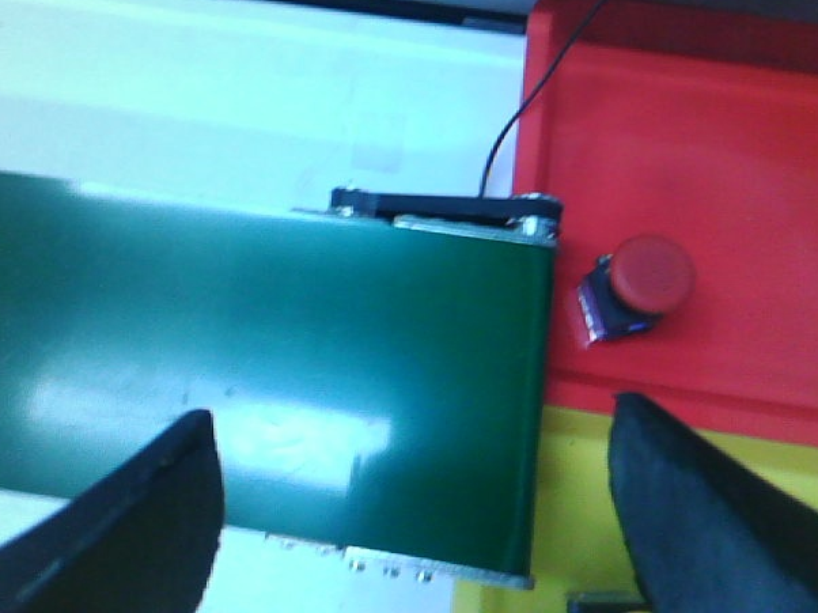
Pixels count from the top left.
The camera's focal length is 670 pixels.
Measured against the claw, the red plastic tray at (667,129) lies right.
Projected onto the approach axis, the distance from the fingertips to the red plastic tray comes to thirty-two centimetres.
